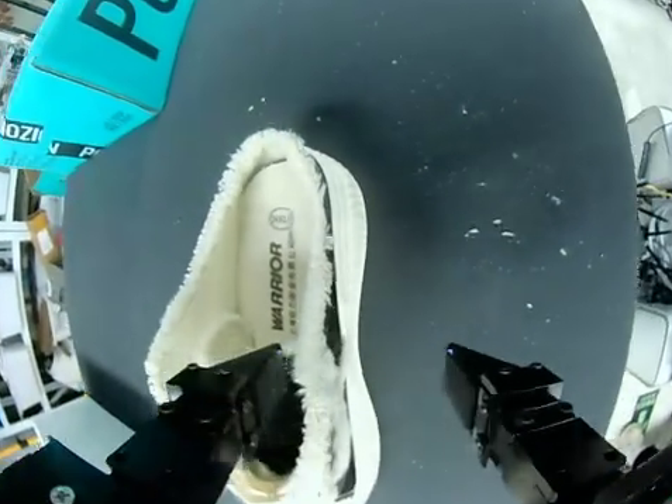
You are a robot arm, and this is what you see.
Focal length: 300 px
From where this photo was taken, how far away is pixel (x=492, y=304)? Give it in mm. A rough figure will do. 152 millimeters
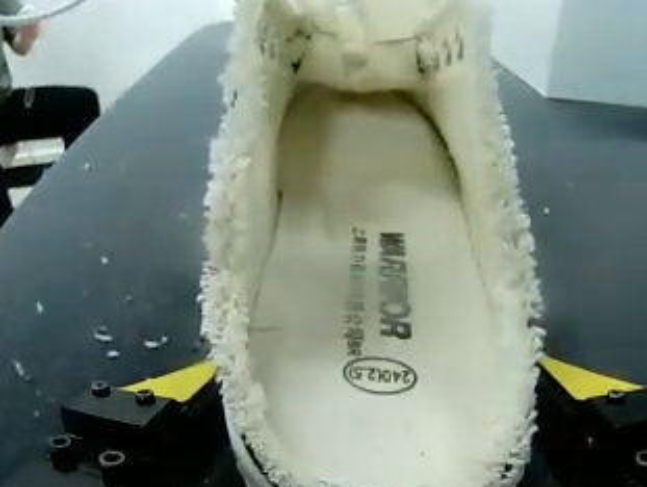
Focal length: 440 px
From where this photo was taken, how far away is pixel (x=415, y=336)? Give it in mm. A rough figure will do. 111 millimeters
